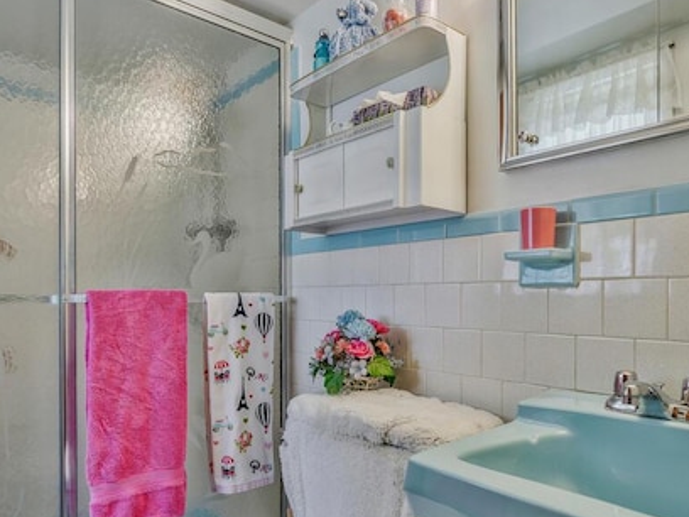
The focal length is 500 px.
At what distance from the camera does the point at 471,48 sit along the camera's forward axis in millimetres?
1264

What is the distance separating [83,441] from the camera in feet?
4.41

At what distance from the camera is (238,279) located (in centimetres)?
169

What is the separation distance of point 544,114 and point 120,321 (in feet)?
3.89

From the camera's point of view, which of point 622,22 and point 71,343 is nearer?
point 622,22

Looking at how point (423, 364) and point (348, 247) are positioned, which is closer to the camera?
point (423, 364)

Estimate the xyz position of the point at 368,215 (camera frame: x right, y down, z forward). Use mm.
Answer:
(66, -110, 1324)

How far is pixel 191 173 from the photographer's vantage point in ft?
5.30

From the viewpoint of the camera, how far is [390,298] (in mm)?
1393

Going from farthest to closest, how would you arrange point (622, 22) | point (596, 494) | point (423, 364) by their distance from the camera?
point (423, 364) > point (622, 22) > point (596, 494)

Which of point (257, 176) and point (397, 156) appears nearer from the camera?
point (397, 156)

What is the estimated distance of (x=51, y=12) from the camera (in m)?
1.40

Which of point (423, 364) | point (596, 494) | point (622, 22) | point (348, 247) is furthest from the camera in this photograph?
point (348, 247)

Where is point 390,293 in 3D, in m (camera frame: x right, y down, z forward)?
(0.13, 0.10, 1.39)

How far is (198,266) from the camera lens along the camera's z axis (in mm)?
1598

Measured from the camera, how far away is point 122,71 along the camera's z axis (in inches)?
59.4

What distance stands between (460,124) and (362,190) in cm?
29

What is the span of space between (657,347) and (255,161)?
1.33 metres

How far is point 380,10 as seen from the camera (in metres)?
1.52

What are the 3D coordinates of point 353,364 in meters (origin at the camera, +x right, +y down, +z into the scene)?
(0.03, 0.28, 1.28)

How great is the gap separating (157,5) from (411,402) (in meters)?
1.40

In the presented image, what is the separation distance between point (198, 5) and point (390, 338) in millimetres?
1220

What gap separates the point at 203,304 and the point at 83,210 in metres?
0.43
